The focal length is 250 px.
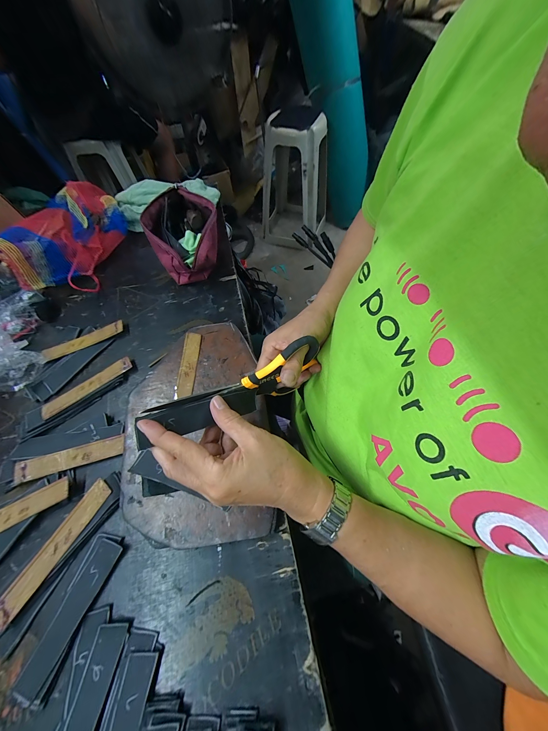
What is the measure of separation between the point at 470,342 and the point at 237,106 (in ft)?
5.910

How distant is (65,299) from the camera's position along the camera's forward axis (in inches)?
17.51

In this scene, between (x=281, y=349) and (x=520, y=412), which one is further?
(x=281, y=349)

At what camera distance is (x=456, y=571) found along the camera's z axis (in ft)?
0.684

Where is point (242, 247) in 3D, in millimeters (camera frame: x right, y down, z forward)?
(-195, -723, 1546)

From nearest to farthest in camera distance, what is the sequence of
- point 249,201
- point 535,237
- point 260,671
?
1. point 535,237
2. point 260,671
3. point 249,201

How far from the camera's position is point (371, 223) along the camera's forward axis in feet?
1.069

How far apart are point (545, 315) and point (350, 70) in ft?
5.352

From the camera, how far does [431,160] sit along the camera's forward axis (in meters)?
0.172

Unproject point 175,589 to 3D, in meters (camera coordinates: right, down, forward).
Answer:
(-0.098, 0.222, 0.249)

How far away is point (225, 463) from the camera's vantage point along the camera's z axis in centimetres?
20.3

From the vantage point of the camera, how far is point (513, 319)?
0.440 ft

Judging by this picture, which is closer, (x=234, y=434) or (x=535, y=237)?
(x=535, y=237)

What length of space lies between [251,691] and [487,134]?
0.439 m

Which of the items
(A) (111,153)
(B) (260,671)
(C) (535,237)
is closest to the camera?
(C) (535,237)

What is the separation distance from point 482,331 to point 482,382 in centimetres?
3.0

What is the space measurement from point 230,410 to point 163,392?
0.445ft

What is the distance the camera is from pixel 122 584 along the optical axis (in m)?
0.253

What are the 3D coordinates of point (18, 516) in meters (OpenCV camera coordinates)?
(-0.279, 0.165, 0.274)

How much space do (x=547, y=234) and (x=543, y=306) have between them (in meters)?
0.034

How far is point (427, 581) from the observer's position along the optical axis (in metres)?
0.205

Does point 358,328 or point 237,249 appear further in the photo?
point 237,249

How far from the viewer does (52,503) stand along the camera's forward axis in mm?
278
